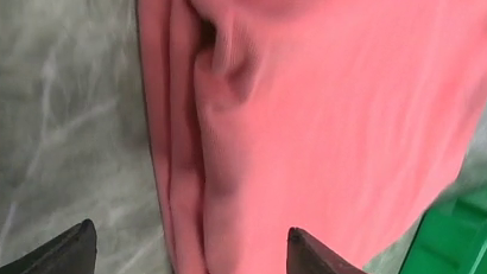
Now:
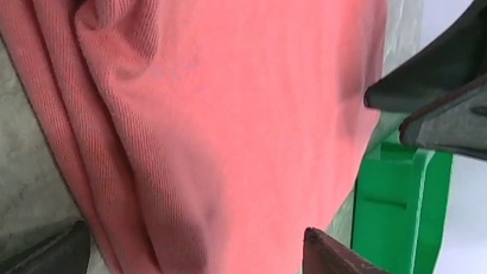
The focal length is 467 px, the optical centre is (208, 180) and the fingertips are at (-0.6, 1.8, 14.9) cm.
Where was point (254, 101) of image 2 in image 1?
[325, 141]
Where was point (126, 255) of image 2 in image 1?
[181, 236]
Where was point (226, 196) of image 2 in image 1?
[276, 214]
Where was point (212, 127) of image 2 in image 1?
[278, 156]
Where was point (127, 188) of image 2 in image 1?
[197, 187]
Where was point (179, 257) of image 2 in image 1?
[219, 252]
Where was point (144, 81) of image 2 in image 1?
[234, 114]
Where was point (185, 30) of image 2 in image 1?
[278, 78]
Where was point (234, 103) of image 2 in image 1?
[305, 140]
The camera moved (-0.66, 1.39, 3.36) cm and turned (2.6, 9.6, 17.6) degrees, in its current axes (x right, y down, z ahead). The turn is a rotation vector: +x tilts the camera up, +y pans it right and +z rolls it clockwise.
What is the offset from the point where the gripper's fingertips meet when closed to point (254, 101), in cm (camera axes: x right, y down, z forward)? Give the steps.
Same point in image 1: (325, 141)
Lens distortion: small
With the camera's turn undone = (325, 141) rotated by (-2.6, -9.6, -17.6) degrees = (232, 142)
Shift in y = 142 − 101 = 41 px
Pixels from centre = 142 − 180 = -38 px
Depth = (focal length × move down − pixels from centre × move ahead) / shift = (467 × 1.39 − (-38) × 3.36) / 41 = (649.13 − (-127.68)) / 41 = 776.81 / 41 = 18.9 cm
Right of the camera = (x − centre x) × depth / focal length = (254 − 208) × 18.9 / 467 = 1.9 cm
Down from the camera = (y − centre y) × depth / focal length = (101 − 180) × 18.9 / 467 = -3.2 cm
Offset = (right, down, depth) − fingertips = (1.9, -3.2, 18.9) − (-0.6, 1.8, 14.9) = (2.5, -5.0, 4.0) cm
Between the fingers? no
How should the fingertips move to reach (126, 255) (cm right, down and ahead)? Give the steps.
Same point in image 1: (181, 236)
Lens distortion: small
With the camera's turn undone = (181, 236) rotated by (-2.6, -9.6, -17.6) degrees = (124, 277)
Shift in y = 277 − 255 = 22 px
Pixels from centre = 277 − 180 = 97 px
Depth = (focal length × move down − pixels from centre × move ahead) / shift = (467 × 1.39 − 97 × 3.36) / 22 = (649.13 − 325.92) / 22 = 323.21 / 22 = 14.7 cm
Right of the camera = (x − centre x) × depth / focal length = (126 − 208) × 14.7 / 467 = -2.6 cm
Down from the camera = (y − centre y) × depth / focal length = (255 − 180) × 14.7 / 467 = 2.4 cm
Offset = (right, down, depth) − fingertips = (-2.6, 2.4, 14.7) − (-0.6, 1.8, 14.9) = (-2.0, 0.6, -0.2) cm
Between the fingers? yes
